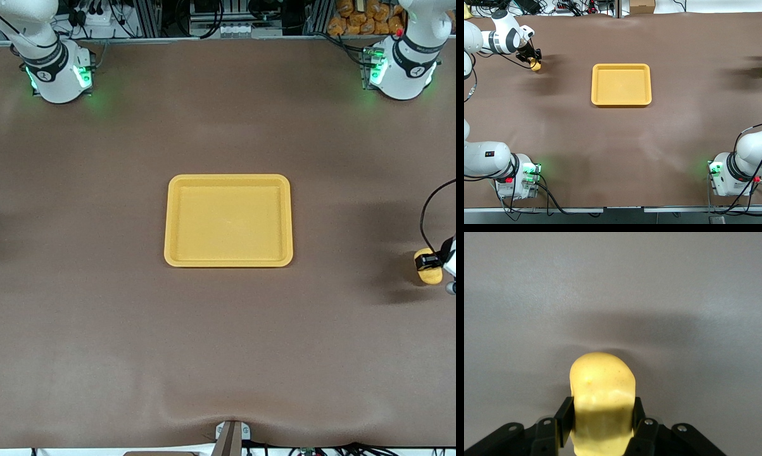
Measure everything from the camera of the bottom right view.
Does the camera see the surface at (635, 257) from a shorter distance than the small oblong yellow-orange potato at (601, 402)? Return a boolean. False
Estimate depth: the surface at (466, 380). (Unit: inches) About 6.9 inches.
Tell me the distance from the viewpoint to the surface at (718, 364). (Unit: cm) About 18.3 centimeters.
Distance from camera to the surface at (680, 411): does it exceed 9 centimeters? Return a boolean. True
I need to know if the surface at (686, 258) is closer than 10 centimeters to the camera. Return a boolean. False
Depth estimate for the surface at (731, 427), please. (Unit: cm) About 19.5 centimeters.
